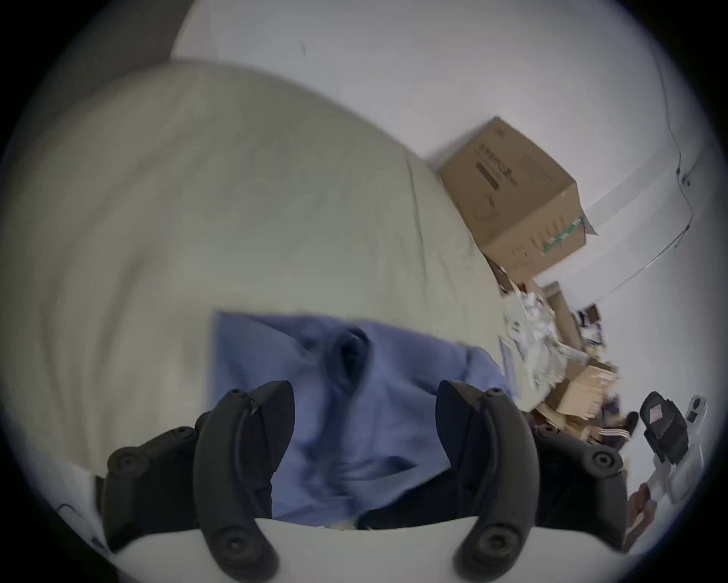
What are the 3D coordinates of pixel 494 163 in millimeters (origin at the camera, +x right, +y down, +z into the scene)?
(601, -598, 761)

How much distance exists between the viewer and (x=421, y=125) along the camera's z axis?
82.9cm

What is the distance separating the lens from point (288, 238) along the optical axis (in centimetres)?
25.1

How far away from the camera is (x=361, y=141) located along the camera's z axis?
1.967 feet

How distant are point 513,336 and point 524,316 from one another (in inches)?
3.70

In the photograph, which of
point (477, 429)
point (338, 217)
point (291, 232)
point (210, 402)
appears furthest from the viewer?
point (338, 217)

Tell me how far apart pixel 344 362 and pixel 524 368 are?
2.148ft

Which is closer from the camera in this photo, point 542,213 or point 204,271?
point 204,271

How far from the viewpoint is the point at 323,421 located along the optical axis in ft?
0.564

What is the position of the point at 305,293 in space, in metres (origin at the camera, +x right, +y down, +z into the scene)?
(-0.065, 0.002, 0.232)

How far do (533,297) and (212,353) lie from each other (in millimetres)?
971

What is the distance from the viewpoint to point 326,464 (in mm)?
152

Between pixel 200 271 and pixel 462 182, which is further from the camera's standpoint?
pixel 462 182

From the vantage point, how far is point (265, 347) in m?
0.172

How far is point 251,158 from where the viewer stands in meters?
0.270

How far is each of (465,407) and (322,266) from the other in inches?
8.85

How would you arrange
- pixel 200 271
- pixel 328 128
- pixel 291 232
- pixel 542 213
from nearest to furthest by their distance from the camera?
pixel 200 271 < pixel 291 232 < pixel 328 128 < pixel 542 213

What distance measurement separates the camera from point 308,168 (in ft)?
1.130

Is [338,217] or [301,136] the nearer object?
[338,217]

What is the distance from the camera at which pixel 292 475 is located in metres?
0.134

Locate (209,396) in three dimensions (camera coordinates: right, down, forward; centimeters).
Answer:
(-12.4, 8.3, 13.0)

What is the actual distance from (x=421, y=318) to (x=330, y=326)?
0.565 feet

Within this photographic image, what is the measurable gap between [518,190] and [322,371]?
3.060 ft
